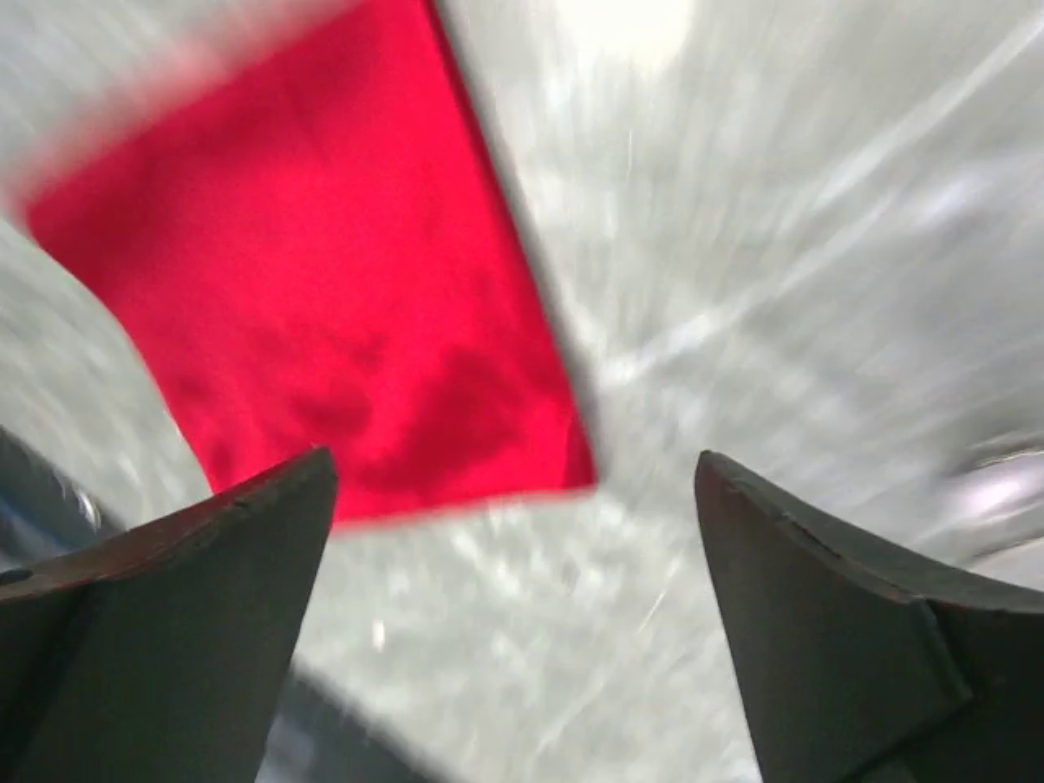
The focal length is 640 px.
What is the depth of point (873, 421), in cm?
24.9
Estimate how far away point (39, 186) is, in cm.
33.3
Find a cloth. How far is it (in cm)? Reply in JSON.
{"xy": [299, 243], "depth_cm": 29.6}
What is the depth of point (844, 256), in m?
0.230
